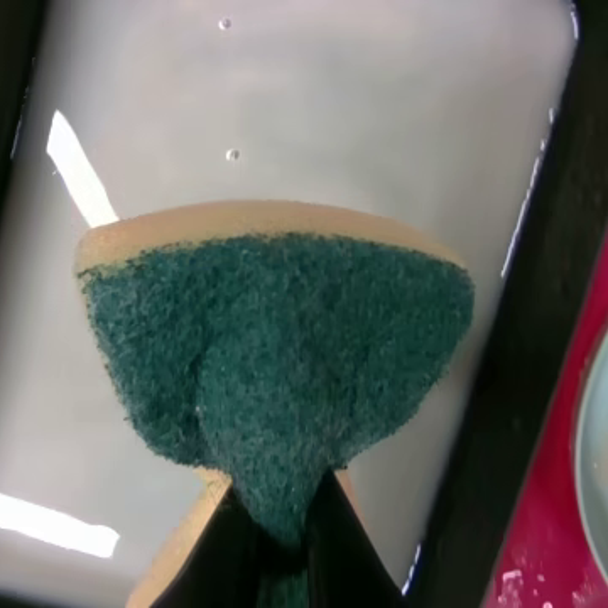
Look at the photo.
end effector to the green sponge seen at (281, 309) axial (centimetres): 1.0
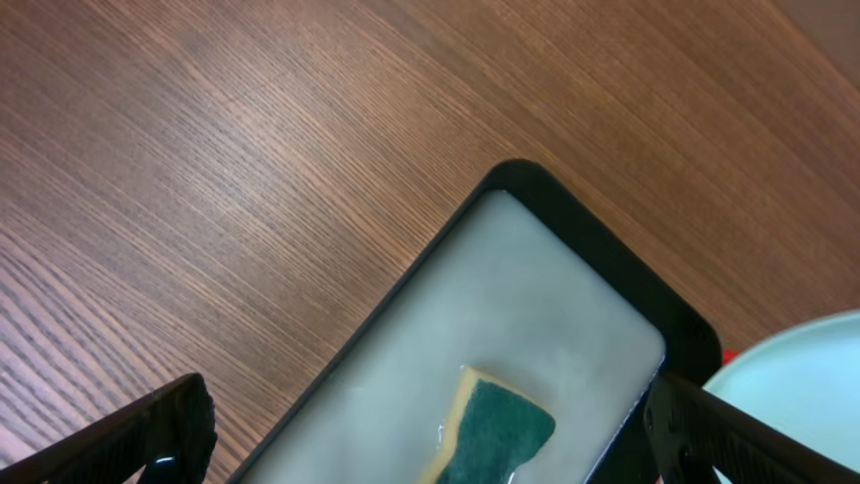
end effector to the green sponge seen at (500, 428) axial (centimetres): 10.0
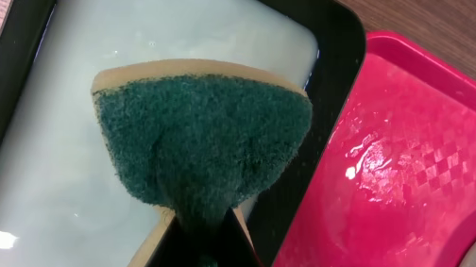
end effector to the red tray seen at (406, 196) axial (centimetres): 13.8
